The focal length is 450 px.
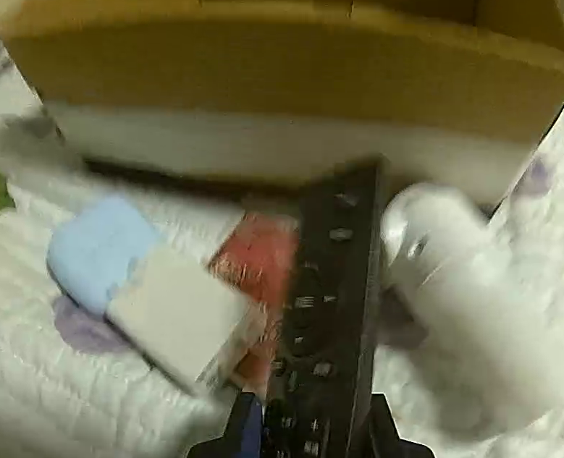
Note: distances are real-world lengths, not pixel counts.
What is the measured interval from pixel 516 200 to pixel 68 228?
214 mm

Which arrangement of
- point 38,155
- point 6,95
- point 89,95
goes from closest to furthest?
point 89,95
point 38,155
point 6,95

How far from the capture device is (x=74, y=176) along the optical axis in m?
0.214

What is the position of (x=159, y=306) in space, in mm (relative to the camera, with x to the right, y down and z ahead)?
(-46, 28, 160)

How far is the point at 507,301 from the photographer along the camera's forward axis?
5.23 inches

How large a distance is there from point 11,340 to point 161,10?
0.134 m

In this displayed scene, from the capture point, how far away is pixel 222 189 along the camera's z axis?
214 mm

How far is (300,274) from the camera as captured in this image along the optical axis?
0.409 feet

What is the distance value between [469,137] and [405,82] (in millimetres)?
34

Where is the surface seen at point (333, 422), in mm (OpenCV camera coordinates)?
(12, 44, 95)

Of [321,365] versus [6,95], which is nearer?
[321,365]

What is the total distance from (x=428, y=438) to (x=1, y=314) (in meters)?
0.176

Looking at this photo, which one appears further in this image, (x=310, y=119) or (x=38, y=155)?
(x=38, y=155)

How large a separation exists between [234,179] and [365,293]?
10.7 centimetres

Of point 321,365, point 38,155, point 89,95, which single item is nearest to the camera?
point 321,365

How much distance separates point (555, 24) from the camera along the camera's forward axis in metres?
0.128

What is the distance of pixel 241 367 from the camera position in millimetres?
156

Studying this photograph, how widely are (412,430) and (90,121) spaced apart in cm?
18.2

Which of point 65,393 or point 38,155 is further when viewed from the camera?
point 38,155

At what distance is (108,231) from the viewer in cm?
18.2

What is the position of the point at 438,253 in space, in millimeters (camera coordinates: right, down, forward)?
(53, 8, 146)

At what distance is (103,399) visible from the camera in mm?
145

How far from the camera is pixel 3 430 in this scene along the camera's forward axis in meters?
0.128
